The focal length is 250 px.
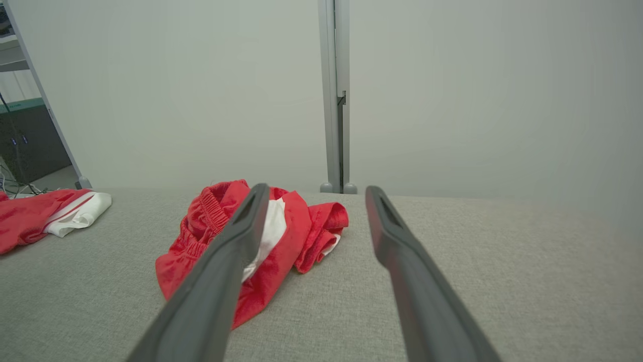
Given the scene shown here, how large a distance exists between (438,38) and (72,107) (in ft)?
3.726

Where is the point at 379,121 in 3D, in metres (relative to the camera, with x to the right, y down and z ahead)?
(0.150, -0.144, 0.627)

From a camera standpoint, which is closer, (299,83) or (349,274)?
(349,274)

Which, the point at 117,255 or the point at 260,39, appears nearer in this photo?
the point at 117,255

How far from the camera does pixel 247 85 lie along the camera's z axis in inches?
25.79

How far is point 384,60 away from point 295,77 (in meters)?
0.218

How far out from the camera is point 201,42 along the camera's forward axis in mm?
634

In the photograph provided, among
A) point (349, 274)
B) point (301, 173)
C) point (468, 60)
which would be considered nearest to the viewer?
point (349, 274)

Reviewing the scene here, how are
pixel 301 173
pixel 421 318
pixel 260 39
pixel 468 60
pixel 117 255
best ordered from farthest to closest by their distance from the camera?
1. pixel 301 173
2. pixel 260 39
3. pixel 468 60
4. pixel 117 255
5. pixel 421 318

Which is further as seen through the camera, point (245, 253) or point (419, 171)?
point (419, 171)

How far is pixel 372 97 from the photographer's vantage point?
60.5 centimetres

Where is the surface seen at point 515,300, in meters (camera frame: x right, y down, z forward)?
(0.178, 0.111, 0.216)

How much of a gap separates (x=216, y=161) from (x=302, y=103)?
339 millimetres

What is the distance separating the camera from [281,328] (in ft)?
0.672

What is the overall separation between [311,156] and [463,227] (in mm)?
459

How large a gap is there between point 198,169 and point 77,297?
598 millimetres

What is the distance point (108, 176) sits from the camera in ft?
2.950

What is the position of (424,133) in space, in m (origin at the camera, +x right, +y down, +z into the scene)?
(0.260, -0.112, 0.614)

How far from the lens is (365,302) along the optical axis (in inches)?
8.77

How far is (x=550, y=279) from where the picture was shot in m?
0.234

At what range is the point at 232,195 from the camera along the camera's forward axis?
0.792 feet

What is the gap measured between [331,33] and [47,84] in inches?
38.26

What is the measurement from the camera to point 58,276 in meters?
0.270
